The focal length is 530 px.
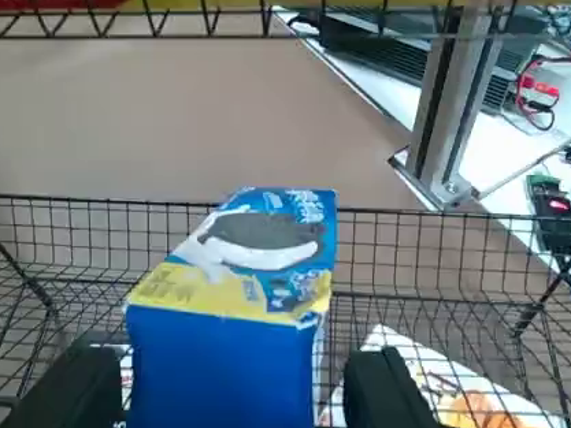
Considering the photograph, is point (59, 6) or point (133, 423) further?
point (133, 423)

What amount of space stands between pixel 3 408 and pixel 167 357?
0.35 meters

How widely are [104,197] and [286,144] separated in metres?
0.20

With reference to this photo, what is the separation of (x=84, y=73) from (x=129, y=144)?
15.5 centimetres

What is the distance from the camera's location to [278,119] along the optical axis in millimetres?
606

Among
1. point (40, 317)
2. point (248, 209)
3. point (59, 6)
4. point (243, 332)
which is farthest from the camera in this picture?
point (40, 317)

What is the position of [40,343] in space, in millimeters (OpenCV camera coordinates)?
(-211, 112, 449)

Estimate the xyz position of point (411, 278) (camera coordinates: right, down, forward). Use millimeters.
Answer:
(112, 57, 480)

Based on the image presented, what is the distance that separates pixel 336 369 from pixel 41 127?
43.9 cm

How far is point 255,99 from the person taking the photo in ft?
2.06

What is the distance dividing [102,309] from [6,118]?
0.31m

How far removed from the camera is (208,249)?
0.649 feet

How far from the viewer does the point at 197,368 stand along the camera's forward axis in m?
0.15

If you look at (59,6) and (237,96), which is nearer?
(59,6)

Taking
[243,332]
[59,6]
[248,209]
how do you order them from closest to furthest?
[59,6] < [243,332] < [248,209]

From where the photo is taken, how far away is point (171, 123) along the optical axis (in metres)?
0.61

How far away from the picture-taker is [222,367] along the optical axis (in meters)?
0.15

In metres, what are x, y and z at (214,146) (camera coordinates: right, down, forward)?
(-0.079, -0.075, 0.584)

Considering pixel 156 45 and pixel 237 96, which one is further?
pixel 156 45

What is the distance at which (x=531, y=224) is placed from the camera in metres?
0.52

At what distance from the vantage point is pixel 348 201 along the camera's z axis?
534mm

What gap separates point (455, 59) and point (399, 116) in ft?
0.63

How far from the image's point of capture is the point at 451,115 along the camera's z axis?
0.45m
